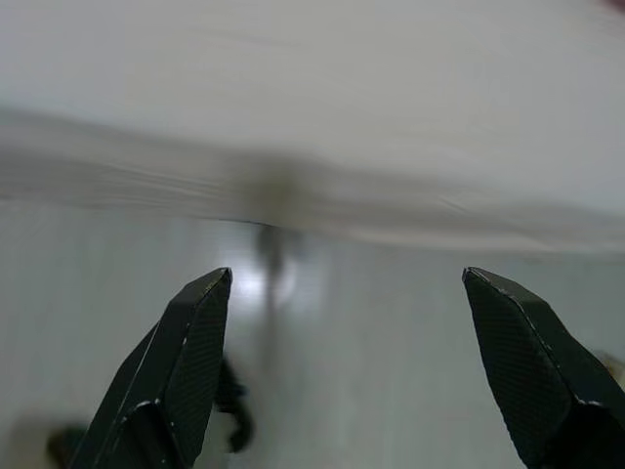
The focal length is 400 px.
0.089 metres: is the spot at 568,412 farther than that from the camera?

no

